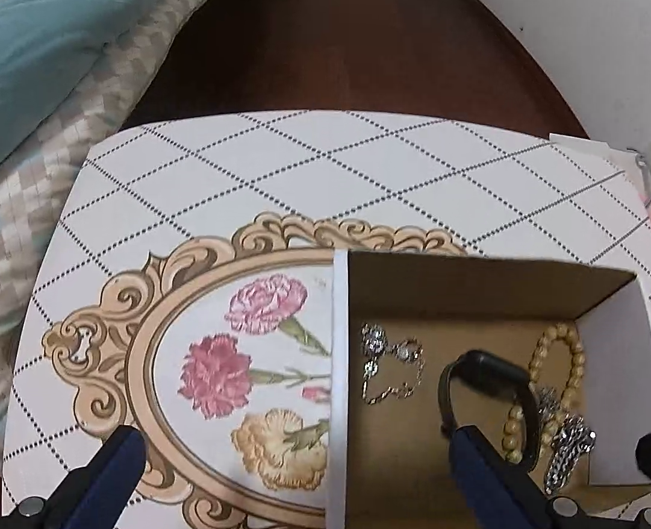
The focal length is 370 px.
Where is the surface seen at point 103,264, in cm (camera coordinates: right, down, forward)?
(-16.0, -0.5, 23.5)

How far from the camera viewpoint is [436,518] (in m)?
0.155

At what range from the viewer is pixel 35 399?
18.3 centimetres

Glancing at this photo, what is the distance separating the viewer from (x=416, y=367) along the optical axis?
0.202 m

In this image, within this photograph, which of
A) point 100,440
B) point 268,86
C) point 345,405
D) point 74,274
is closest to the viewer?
point 345,405

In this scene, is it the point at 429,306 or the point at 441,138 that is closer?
the point at 429,306

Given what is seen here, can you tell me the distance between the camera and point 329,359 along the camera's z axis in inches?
8.10

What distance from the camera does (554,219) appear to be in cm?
26.3

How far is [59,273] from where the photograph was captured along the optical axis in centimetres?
23.0

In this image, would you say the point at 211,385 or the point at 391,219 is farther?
the point at 391,219

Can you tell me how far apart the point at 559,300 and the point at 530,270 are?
50 mm

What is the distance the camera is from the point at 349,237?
24.6 cm

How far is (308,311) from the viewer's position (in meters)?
0.220

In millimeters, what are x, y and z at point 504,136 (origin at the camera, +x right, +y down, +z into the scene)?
(169, -125, 307)

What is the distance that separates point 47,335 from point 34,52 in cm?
29.1

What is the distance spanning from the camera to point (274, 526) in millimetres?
159

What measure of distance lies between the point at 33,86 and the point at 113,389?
31.8cm

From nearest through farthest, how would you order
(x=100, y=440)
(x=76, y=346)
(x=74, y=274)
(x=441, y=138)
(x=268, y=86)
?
(x=100, y=440), (x=76, y=346), (x=74, y=274), (x=441, y=138), (x=268, y=86)

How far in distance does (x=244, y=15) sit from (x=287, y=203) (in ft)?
5.179

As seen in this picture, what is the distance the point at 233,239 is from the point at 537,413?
0.713 feet

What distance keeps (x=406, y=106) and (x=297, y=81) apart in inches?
13.49

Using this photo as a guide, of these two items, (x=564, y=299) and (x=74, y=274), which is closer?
(x=564, y=299)

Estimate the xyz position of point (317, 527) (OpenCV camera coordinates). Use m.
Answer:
(-0.002, 0.137, 0.159)
